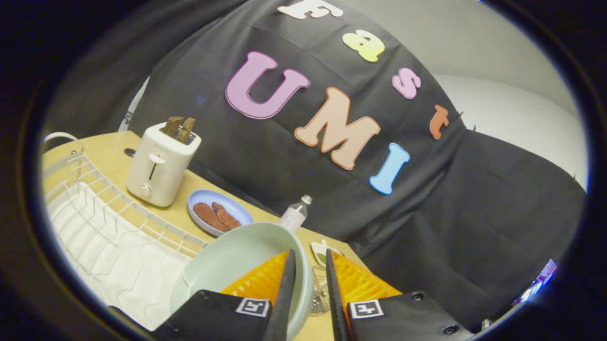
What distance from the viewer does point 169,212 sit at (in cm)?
36.5

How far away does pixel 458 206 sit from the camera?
88.9 centimetres

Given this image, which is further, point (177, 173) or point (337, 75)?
point (337, 75)

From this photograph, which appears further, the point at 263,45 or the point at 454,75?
the point at 454,75

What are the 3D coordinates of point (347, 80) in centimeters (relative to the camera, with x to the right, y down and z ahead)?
(20.9, -51.8, 80.9)

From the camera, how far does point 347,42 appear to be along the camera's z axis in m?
0.777

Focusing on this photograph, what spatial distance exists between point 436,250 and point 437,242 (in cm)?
6.0

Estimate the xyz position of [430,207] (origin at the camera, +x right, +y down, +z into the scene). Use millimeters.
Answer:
(862, 280, 1031)

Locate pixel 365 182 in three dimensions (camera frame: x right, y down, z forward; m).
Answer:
(0.321, 0.072, 0.929)

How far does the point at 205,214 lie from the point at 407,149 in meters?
1.067

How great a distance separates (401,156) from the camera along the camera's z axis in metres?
0.965

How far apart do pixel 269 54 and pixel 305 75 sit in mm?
209

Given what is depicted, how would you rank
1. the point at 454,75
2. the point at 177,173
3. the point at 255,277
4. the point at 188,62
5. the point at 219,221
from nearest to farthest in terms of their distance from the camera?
the point at 255,277 < the point at 177,173 < the point at 219,221 < the point at 188,62 < the point at 454,75

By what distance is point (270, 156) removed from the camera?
787 mm

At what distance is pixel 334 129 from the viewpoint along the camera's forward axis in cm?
83.3

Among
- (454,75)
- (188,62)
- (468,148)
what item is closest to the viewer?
(188,62)

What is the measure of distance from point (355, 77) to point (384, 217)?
0.918 m

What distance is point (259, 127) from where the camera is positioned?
0.751 meters

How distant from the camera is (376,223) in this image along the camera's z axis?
0.984 m

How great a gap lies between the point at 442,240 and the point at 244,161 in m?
1.227

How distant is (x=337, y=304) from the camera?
0.066m

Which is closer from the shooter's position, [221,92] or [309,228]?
[221,92]

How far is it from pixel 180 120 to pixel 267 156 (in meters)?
0.438
